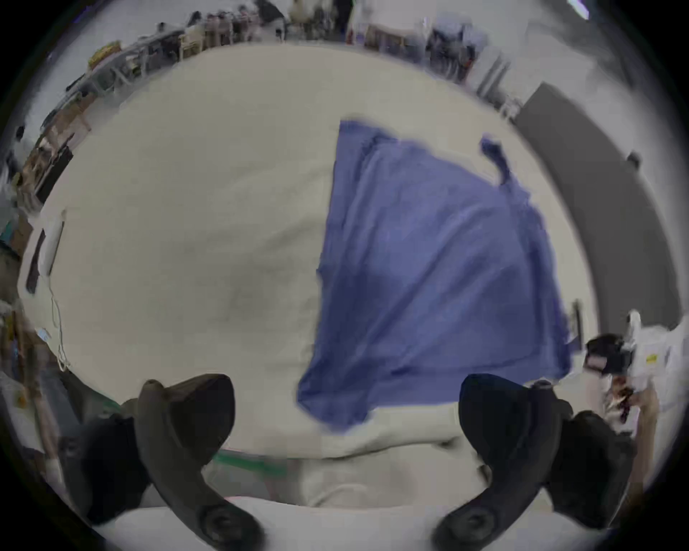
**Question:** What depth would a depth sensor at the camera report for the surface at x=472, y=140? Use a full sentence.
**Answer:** The surface at x=472, y=140 appears at a camera distance of 41.0 cm.

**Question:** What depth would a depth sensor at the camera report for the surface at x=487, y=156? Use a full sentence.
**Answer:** The surface at x=487, y=156 appears at a camera distance of 40.4 cm.

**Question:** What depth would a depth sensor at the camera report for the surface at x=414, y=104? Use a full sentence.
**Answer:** The surface at x=414, y=104 appears at a camera distance of 40.0 cm.

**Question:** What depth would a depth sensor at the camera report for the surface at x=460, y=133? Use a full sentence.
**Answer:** The surface at x=460, y=133 appears at a camera distance of 40.4 cm.

